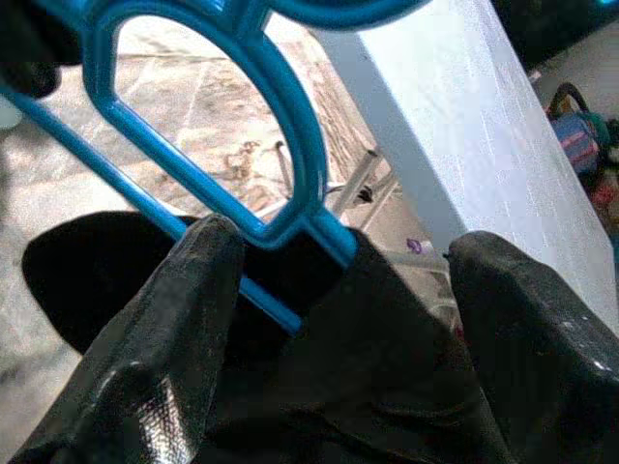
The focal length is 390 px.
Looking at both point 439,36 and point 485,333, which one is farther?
point 439,36

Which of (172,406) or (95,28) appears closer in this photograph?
(172,406)

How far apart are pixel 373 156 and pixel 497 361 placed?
0.615 metres

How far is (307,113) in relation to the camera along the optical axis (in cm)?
10.7

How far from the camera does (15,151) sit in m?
0.808

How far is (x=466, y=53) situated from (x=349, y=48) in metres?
0.311

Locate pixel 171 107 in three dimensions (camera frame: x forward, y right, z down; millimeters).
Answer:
(1079, -375, -334)

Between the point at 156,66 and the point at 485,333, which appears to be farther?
the point at 156,66

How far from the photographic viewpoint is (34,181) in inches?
31.99

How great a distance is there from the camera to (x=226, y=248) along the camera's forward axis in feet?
0.279

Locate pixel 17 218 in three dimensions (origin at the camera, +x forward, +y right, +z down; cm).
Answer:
(77.5, -57.2, -2.0)

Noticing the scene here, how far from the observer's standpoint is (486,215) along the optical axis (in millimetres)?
401

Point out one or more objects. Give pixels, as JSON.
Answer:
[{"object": "black cloth", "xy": [367, 367]}]

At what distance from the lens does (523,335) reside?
6.7 cm

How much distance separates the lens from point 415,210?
37.4 centimetres

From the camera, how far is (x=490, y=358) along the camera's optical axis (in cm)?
7.9

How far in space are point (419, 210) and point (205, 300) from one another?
0.328 meters

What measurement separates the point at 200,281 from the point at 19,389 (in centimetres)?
82.9
